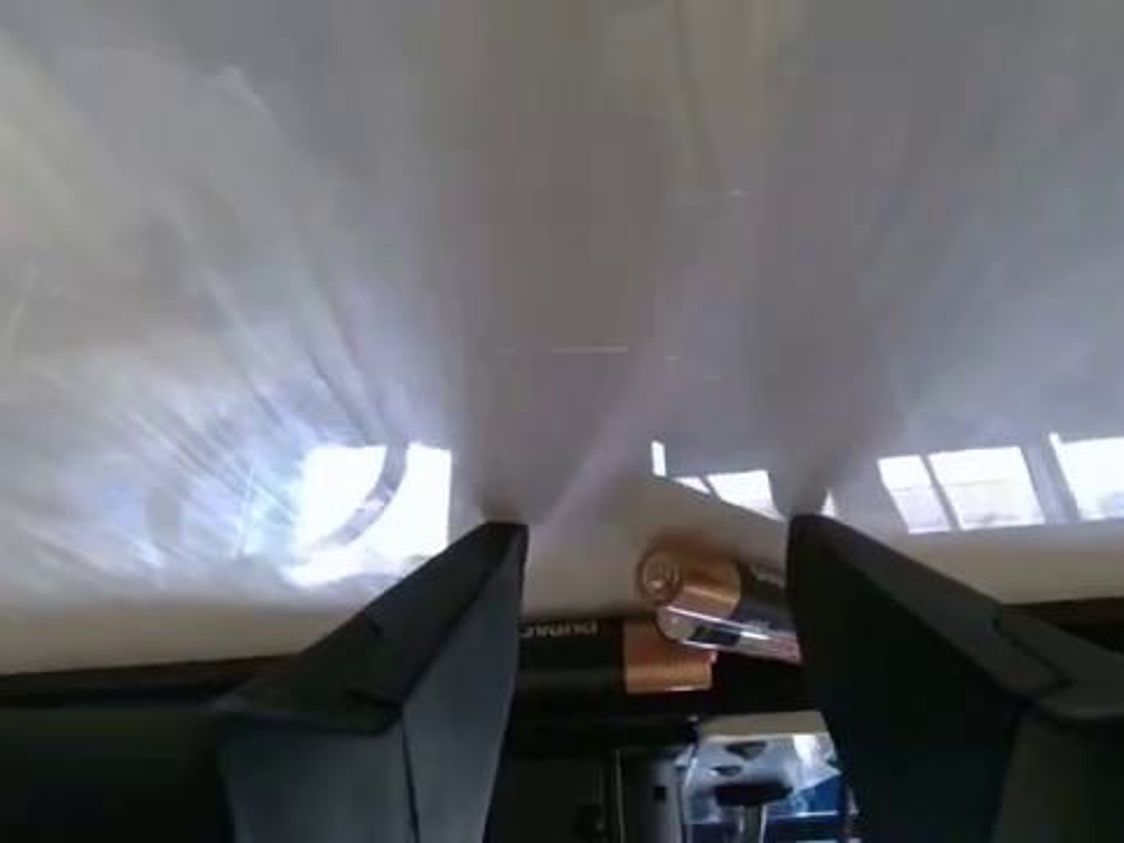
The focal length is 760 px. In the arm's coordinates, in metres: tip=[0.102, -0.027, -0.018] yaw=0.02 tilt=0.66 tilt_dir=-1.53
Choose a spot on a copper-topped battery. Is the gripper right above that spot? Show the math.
Copper-topped battery: pixel (696, 607)
Going straight down, the gripper lands at: (656, 548)
Gap right in the picture ≈ 0.006 m
Gap up in the picture ≈ -0.006 m
Picture right, in the arm's axes = (cos(yaw), sin(yaw)) = (cos(0.02), sin(0.02)) = (1.000, 0.020)
Picture up, in the arm's axes = (-sin(yaw), cos(yaw)) = (-0.020, 1.000)
Move = gap right × picture right + gap up × picture up = 0.006 × (1.000, 0.020) + (-0.006) × (-0.020, 1.000) = (0.006, -0.006) m
Target = tip + move = (0.102, -0.027) + (0.006, -0.006) = (0.108, -0.033) m
Length of the move = √(0.006² + (-0.006)²) = 0.008 m
Lined up (within 0.02 m)? 0.008 < 0.02, so yes
